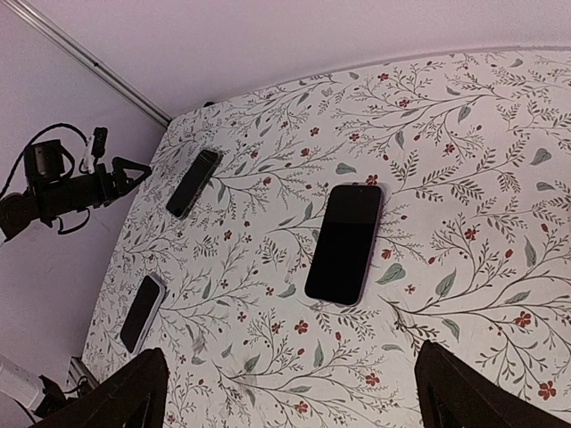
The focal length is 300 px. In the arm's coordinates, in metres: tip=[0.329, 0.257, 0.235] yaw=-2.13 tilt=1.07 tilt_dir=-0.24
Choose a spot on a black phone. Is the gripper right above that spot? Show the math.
Black phone: pixel (343, 250)
Going straight down, the gripper lands at: (408, 364)
Gap right in the image ~ -0.053 m
Gap up in the image ~ 0.138 m
Image right, in the arm's axes = (cos(yaw), sin(yaw)) = (cos(-2.13), sin(-2.13)) = (-0.531, -0.848)
Image up, in the arm's axes = (-sin(yaw), cos(yaw)) = (0.848, -0.531)
Move = gap right * image right + gap up * image up = -0.053 * (-0.531, -0.848) + 0.138 * (0.848, -0.531) = (0.145, -0.028) m
Goal = tip + move = (0.329, 0.257) + (0.145, -0.028) = (0.474, 0.229) m
Distance to move = sqrt(0.145**2 + (-0.028)**2) = 0.148 m
Lined up (within 0.02 m)? 0.148 >= 0.02, so no
